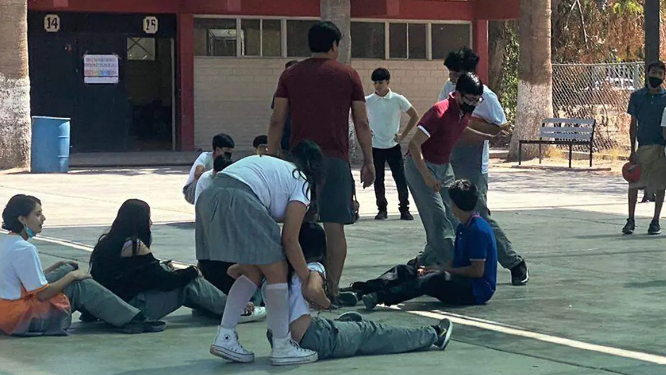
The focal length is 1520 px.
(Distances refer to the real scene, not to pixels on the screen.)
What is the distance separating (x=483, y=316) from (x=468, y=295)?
0.35 metres

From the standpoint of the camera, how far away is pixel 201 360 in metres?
8.09

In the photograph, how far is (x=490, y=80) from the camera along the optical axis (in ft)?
119

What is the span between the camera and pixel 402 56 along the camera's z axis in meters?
32.4

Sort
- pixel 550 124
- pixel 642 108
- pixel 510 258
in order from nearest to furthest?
pixel 510 258, pixel 642 108, pixel 550 124

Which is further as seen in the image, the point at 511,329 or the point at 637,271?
the point at 637,271

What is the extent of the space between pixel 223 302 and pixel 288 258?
6.12 ft

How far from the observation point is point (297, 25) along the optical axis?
1231 inches

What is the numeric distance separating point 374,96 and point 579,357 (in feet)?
26.7

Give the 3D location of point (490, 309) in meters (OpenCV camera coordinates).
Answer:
(1.04, 0.80, 9.95)

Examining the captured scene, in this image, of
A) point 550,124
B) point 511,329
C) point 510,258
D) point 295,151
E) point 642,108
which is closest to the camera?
point 295,151

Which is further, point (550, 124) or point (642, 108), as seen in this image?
point (550, 124)

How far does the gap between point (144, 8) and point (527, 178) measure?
965 centimetres

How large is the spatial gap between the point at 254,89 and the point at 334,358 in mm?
23204

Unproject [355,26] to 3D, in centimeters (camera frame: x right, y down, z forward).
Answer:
(47, -339, 3193)

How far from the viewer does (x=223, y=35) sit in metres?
30.8

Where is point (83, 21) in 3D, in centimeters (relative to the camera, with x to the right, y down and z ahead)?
(-486, -323, 2954)

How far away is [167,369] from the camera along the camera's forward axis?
7798mm

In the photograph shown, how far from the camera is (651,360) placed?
807cm

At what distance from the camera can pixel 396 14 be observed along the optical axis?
30316mm

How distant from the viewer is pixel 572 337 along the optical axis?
8.87m

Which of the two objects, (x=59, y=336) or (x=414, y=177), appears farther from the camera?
(x=414, y=177)

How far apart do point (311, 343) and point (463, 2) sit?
25.1 meters
